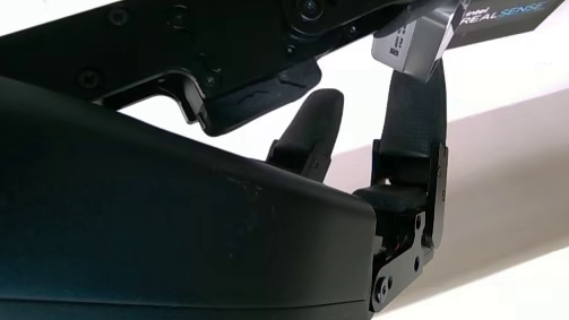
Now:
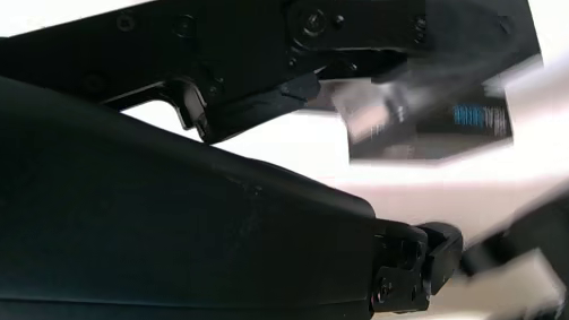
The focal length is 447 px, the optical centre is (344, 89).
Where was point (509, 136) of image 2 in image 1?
out of view
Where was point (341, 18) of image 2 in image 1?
on the gripper
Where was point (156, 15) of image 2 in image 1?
on the gripper
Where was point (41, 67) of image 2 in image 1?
on the gripper
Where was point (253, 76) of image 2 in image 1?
on the gripper
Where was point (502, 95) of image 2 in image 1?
out of view
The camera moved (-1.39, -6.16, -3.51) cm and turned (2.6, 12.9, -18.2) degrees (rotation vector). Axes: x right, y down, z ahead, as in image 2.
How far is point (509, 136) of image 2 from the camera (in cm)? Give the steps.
Match in image 1: out of view, so can't triangulate
Estimated depth ≈ 32.9 cm
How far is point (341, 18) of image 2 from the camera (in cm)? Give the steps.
Match in image 1: it moves with the camera, so can't triangulate
Estimated depth ≈ 9.1 cm
